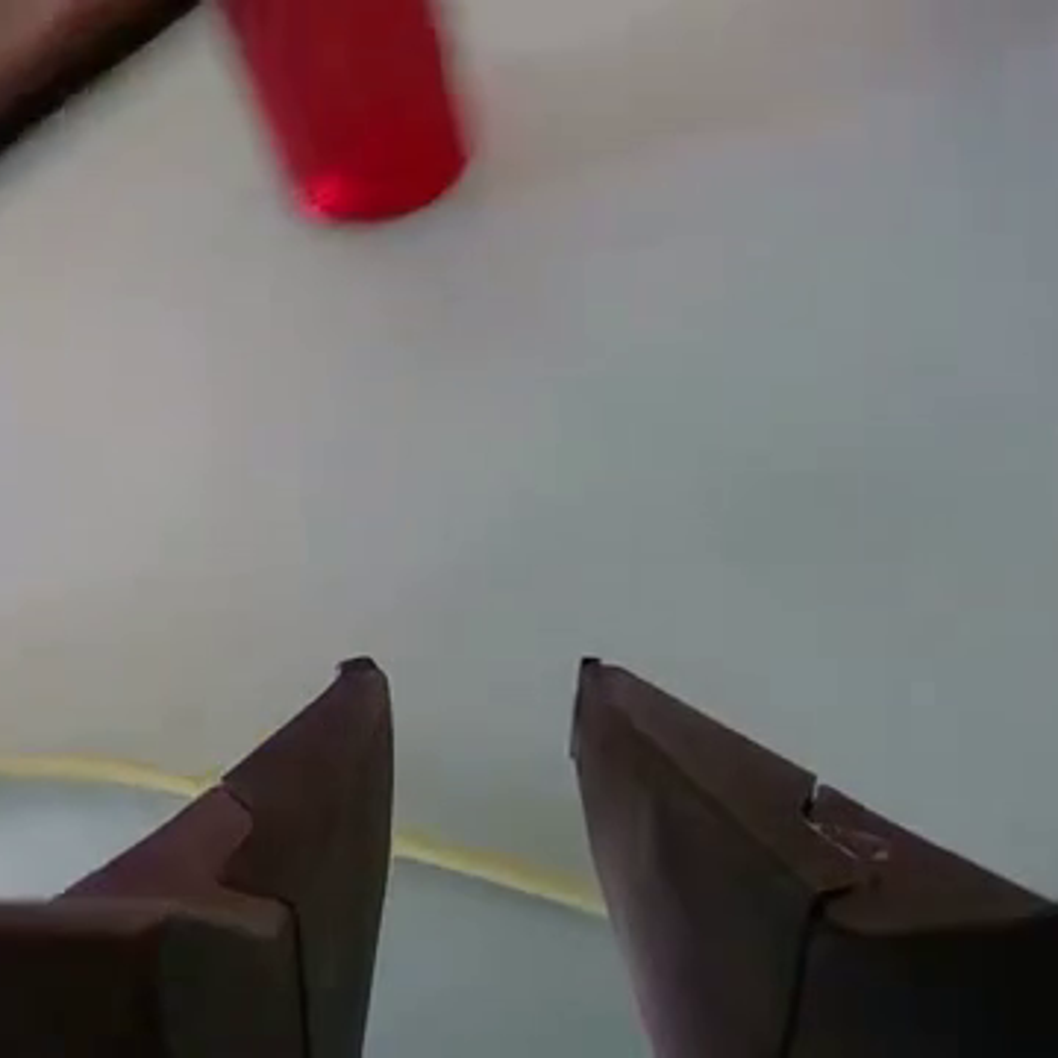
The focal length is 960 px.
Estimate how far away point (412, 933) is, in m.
0.159
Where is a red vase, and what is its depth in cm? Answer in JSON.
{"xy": [345, 57], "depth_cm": 20.4}
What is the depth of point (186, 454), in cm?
21.8
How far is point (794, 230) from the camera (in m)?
0.212
